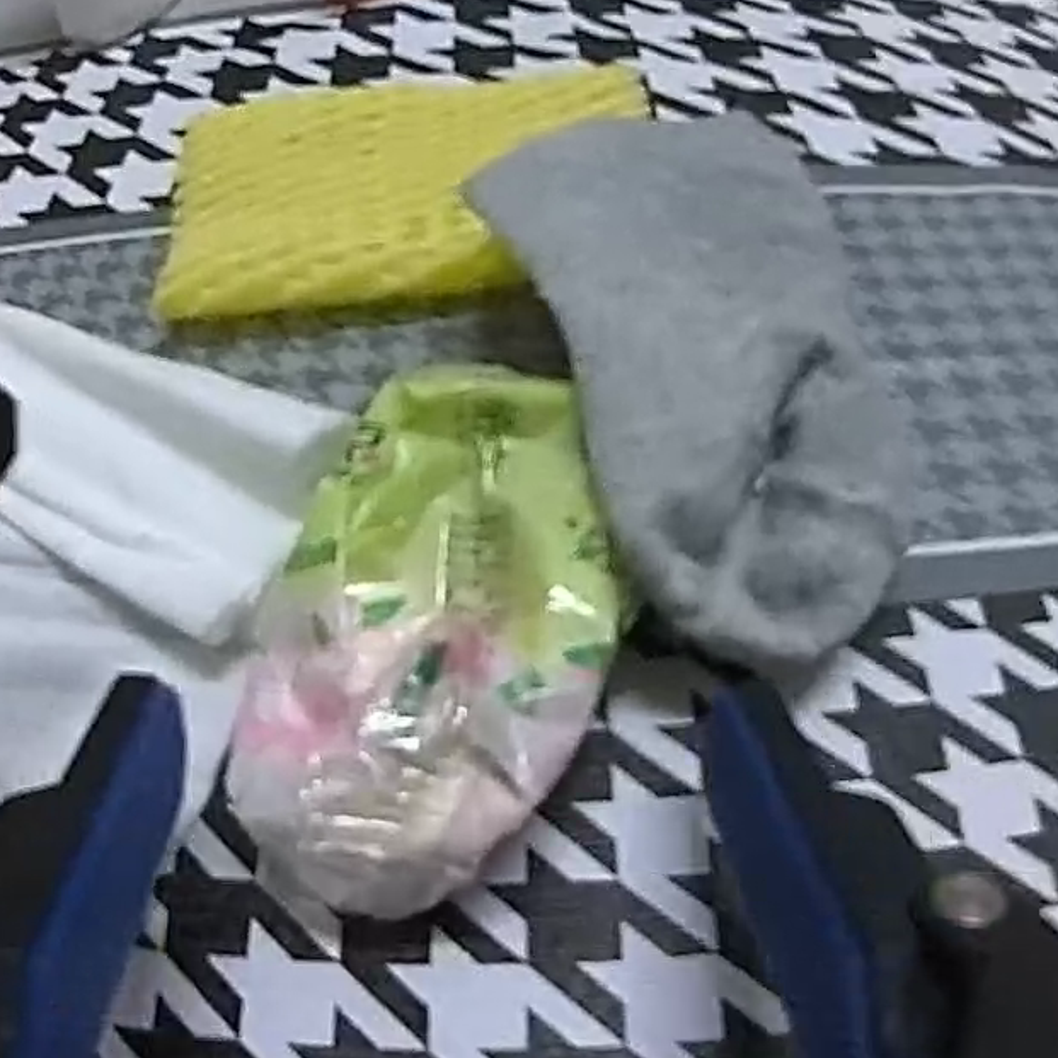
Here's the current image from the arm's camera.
<question>If the packet seen at (440,614) is pushed straight away from the sock seen at (714,392), which way does the packet seen at (440,614) slide in the image, right or left?</question>
<answer>left</answer>
<question>A list of the two items meant to run from right to left was accidentally written left to right. Which item heads that mistaken list, the packet seen at (440,614) or the sock seen at (714,392)?</question>
<answer>the packet</answer>
<question>If this image were a map with north pointing down, which of the sock seen at (714,392) or the packet seen at (440,614) would lie further north?</question>
<answer>the packet</answer>
